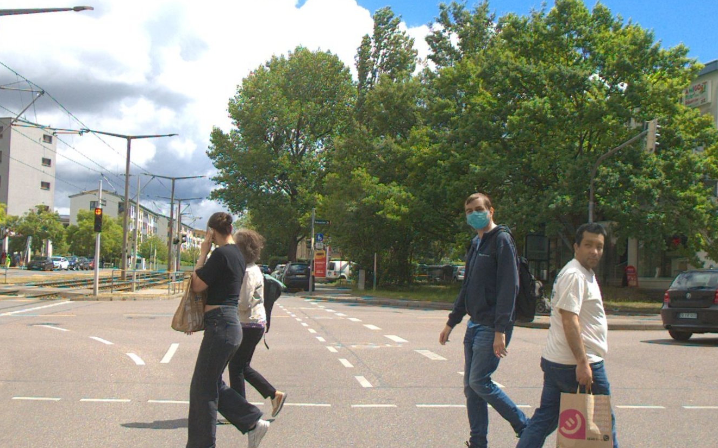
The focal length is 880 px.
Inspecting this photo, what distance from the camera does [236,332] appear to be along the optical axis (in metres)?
6.21

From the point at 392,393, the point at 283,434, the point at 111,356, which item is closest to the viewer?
the point at 283,434

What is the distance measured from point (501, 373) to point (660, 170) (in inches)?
1171

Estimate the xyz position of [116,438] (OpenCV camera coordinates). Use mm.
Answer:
(-1986, 1679, 7048)

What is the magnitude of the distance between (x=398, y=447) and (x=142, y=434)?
213cm

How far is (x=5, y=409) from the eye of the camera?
8075 mm

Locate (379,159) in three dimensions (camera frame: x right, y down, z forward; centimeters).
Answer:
(104, -325, 4677)

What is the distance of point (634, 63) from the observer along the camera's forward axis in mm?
35564

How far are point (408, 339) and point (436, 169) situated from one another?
2603cm

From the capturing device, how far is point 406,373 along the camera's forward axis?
11.7 metres

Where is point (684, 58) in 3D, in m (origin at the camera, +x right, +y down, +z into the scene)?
(13.11, -6.35, 36.52)

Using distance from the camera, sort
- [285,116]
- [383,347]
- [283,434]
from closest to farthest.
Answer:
[283,434]
[383,347]
[285,116]

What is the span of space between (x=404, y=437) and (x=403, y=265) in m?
41.7

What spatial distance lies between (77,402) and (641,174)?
92.3 ft

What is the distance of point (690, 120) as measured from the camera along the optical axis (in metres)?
37.6

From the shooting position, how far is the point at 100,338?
15.6 metres

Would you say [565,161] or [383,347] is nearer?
[383,347]

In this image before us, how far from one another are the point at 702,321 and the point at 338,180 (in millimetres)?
44814

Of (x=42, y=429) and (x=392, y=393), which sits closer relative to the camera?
(x=42, y=429)

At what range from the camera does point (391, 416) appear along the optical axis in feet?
27.3

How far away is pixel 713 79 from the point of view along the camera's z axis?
41.8 metres

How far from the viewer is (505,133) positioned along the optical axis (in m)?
41.4

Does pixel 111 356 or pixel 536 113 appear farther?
pixel 536 113
